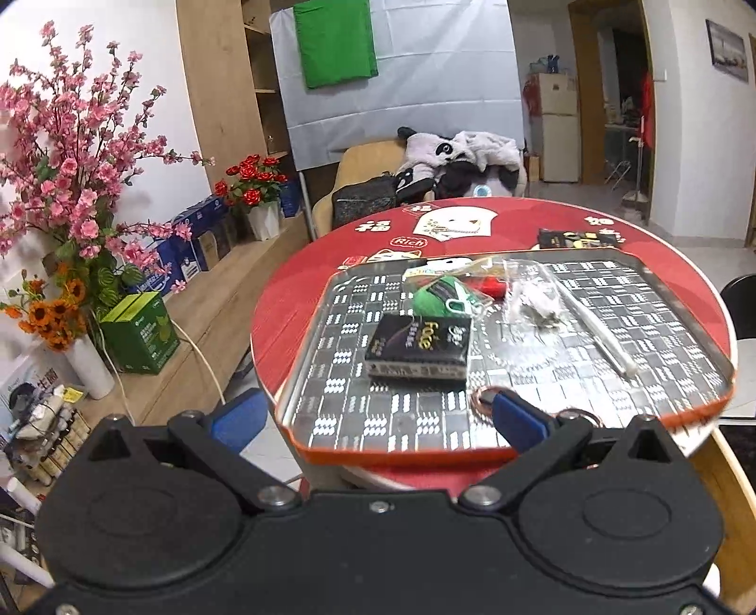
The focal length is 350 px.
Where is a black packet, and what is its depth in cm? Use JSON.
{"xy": [418, 348], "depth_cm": 21.5}
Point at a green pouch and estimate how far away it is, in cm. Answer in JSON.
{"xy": [437, 296], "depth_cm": 26.1}
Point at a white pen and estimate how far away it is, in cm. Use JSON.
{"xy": [600, 331], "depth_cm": 21.7}
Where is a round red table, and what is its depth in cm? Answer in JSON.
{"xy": [303, 294], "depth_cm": 33.9}
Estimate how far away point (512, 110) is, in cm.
152.9
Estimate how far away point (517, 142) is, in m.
1.611
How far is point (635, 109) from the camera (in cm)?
286.6
